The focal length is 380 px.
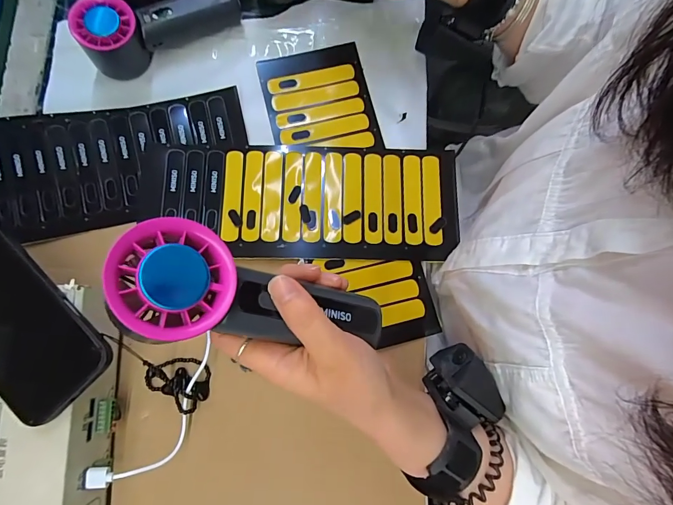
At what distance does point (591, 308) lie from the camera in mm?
214

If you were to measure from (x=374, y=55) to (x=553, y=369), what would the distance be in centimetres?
34.4

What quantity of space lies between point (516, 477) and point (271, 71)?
411 mm

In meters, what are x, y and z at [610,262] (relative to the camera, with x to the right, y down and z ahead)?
(0.147, 0.005, 0.209)

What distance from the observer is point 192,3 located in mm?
377

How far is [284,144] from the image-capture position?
0.377 m

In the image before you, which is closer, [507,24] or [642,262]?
[642,262]

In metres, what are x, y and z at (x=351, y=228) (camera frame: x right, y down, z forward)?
(0.013, -0.022, 0.363)

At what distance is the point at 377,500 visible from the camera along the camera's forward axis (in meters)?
0.400

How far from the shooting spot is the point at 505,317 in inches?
10.10

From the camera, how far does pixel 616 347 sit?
192 mm

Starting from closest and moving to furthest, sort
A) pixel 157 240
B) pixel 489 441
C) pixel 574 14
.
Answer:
pixel 157 240 → pixel 489 441 → pixel 574 14

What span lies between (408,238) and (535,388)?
170mm

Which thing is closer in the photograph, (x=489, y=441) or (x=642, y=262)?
(x=642, y=262)

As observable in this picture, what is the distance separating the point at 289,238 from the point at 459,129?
0.811 metres

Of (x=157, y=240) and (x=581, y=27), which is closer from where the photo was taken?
(x=157, y=240)

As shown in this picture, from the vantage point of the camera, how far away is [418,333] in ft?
1.148

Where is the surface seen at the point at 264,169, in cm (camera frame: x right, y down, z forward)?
(-7.1, -8.1, 37.0)

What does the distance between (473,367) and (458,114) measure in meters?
0.969

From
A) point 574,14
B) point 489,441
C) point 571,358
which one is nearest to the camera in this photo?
point 571,358

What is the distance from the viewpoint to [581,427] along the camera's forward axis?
0.694 ft

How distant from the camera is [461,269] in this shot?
1.026ft

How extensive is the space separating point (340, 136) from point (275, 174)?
3.10 inches
